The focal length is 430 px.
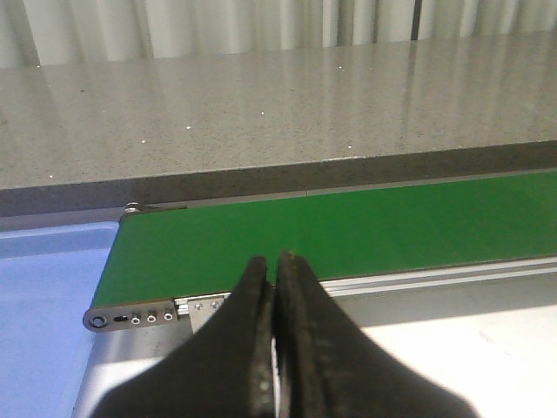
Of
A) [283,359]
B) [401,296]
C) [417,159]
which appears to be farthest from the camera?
[417,159]

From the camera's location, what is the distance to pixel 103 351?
422 mm

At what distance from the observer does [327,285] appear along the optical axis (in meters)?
0.397

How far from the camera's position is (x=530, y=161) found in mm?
585

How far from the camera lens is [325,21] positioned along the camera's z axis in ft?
3.616

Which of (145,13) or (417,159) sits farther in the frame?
(145,13)

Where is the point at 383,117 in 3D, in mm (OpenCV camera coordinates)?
(164, -114, 675)

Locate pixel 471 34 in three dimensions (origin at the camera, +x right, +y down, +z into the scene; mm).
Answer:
(516, -417, 1158)

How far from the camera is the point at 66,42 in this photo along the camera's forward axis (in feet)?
3.503

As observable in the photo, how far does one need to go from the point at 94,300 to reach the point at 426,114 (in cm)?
53.5

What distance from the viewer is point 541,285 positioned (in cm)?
47.5

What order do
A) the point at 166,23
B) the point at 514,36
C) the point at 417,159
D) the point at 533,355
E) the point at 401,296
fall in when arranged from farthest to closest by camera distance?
the point at 514,36 > the point at 166,23 > the point at 417,159 > the point at 401,296 > the point at 533,355

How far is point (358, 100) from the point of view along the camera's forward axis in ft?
2.465

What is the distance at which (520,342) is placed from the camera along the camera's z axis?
411 millimetres

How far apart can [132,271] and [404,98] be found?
53.8 centimetres

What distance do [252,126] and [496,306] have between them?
0.409 meters

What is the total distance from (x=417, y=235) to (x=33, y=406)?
0.393 m

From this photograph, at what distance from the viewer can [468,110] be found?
0.679 metres

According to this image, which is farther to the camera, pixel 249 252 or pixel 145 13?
pixel 145 13

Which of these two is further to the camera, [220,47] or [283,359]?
[220,47]

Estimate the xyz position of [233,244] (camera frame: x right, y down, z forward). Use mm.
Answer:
(-48, 58, 452)

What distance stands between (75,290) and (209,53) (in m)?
0.795

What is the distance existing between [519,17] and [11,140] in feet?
4.057
